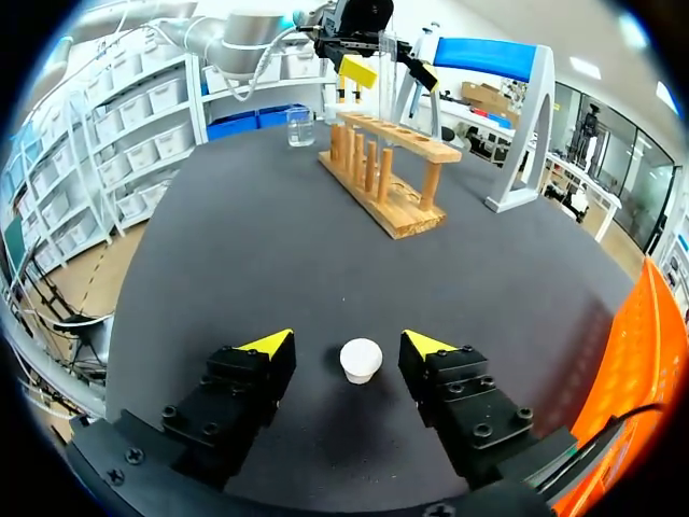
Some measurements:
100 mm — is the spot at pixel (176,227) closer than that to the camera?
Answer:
No
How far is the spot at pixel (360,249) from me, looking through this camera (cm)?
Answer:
Approx. 20.5 cm
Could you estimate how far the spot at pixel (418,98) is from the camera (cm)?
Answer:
Approx. 34.8 cm
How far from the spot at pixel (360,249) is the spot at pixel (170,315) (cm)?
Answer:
Approx. 18.0 cm
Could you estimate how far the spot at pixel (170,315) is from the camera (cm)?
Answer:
Approx. 14.1 cm
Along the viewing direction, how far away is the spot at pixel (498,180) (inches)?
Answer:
Approx. 9.9 in
